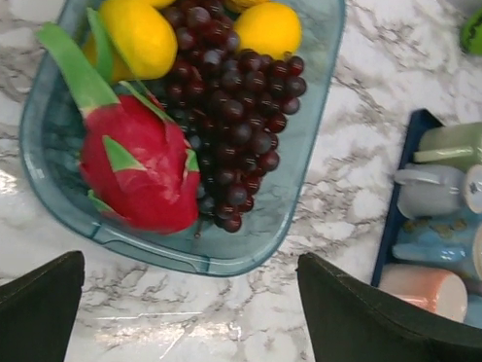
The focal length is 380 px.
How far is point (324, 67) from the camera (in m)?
0.40
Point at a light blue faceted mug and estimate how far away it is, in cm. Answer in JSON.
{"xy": [465, 246], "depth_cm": 48.9}
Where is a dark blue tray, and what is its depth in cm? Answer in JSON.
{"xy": [422, 122], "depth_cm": 60.6}
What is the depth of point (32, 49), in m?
0.34
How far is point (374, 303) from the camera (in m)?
0.09
